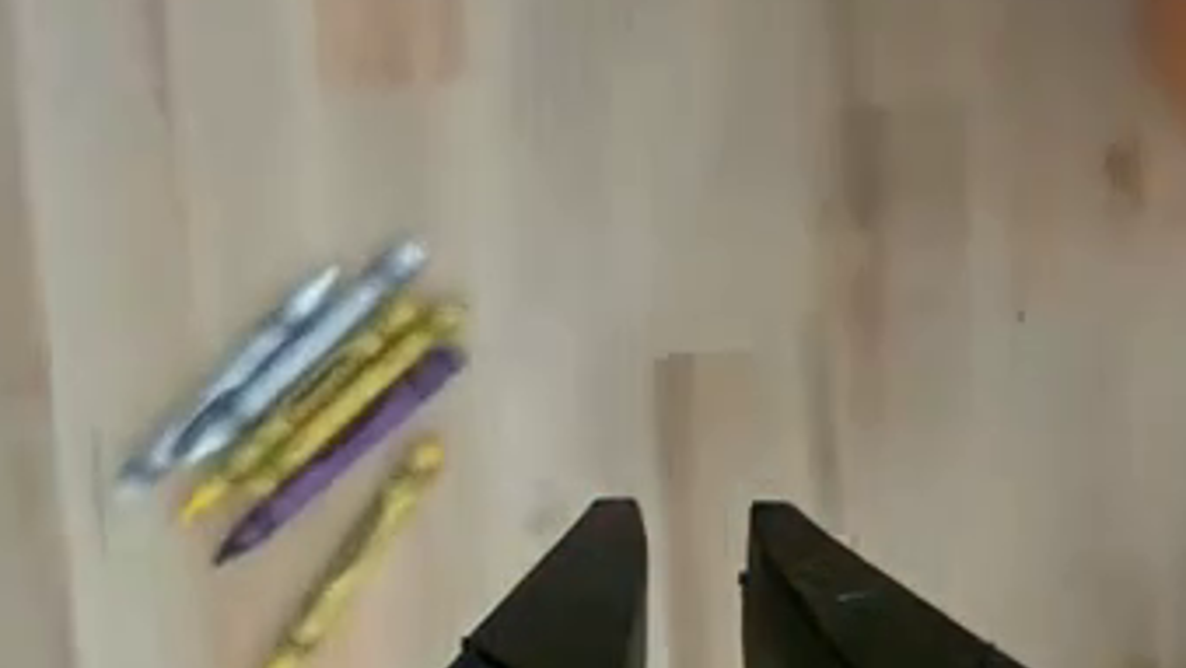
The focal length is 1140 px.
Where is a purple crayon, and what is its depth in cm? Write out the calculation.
Position in the image: (428, 375)
Opposite edges: (219, 561), (458, 350)
Span in pixels = √((458 − 219)² + (561 − 350)²) = 319 px
Real span ≈ 9.2 cm
Depth = focal length × real span ÷ span in pixels = 1140 × 9.2 ÷ 319 = 32.9 cm
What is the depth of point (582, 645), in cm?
7.5
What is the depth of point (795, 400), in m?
0.31
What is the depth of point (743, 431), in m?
0.31
